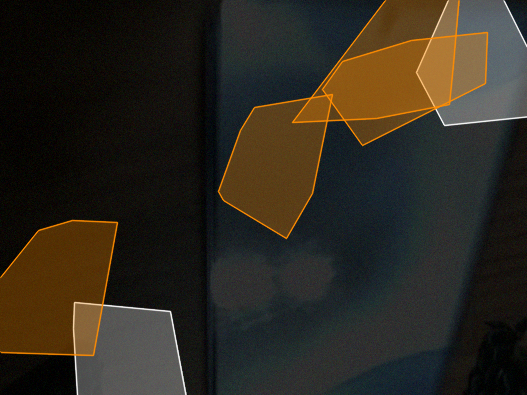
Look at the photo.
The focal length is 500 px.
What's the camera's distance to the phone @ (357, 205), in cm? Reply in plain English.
In camera coordinates, the phone @ (357, 205) has a depth of 13.2 centimeters.
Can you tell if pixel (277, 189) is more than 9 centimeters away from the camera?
Yep
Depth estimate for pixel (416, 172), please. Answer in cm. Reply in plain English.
The estimated depth of pixel (416, 172) from the camera is 13.1 centimeters.
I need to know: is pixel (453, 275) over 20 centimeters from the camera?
Nope
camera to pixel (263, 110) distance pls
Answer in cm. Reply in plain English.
The camera is separated from pixel (263, 110) by 11.7 centimeters.
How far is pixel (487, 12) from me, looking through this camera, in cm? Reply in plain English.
Seen from the camera, pixel (487, 12) lies at a depth of 11.9 centimeters.
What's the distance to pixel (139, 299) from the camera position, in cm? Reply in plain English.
The camera sees pixel (139, 299) at a depth of 13.9 centimeters.
